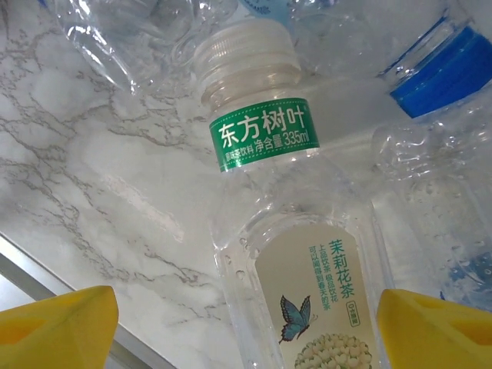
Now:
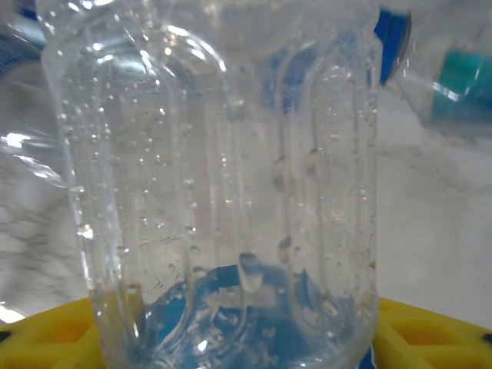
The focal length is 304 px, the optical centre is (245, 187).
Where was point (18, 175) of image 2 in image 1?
[40, 61]
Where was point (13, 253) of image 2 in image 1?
[13, 162]
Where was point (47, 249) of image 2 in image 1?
[62, 168]
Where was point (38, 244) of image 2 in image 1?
[50, 159]
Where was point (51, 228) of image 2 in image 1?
[74, 143]
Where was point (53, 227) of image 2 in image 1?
[77, 142]
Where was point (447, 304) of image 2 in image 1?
out of view
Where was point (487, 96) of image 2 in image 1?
out of view
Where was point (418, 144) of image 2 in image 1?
out of view
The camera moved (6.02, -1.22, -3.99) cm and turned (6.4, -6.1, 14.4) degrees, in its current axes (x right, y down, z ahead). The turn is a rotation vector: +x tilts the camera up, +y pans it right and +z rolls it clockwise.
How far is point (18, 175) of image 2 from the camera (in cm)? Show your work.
Match in image 1: (40, 61)
Lens distortion: small
Corrected for the turn = (40, 61) rotated by (-6.4, 6.1, -14.4) degrees = (71, 151)
Disparity in x = 71 - 18 = 53 px
Pixels from centre = 71 - 245 = -174 px
Depth = (focal length · move right - pixels from centre · move ahead) / disparity = (304 · 6.02 - (-174) · (-3.99)) / 53 = (1830.08 - 694.26) / 53 = 1135.82 / 53 = 21.4 cm
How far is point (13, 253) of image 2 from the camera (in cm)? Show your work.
Match in image 1: (13, 162)
Lens distortion: small
Corrected for the turn = (13, 162) rotated by (-6.4, 6.1, -14.4) degrees = (64, 247)
Disparity in x = 64 - 13 = 51 px
Pixels from centre = 64 - 245 = -181 px
Depth = (focal length · move right - pixels from centre · move ahead) / disparity = (304 · 6.02 - (-181) · (-3.99)) / 51 = (1830.08 - 722.19) / 51 = 1107.89 / 51 = 21.7 cm
